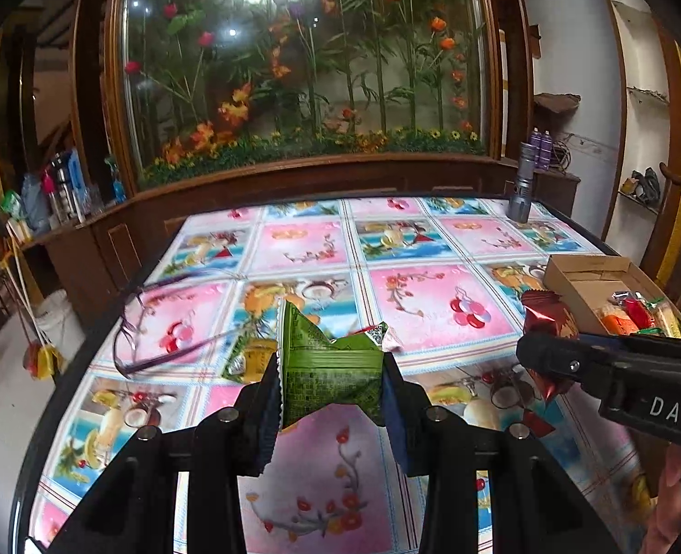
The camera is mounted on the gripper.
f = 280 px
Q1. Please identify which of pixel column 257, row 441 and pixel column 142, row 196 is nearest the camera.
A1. pixel column 257, row 441

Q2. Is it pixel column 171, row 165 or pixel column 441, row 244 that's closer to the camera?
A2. pixel column 441, row 244

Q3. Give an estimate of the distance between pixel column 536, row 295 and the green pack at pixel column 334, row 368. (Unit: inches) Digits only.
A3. 4.3

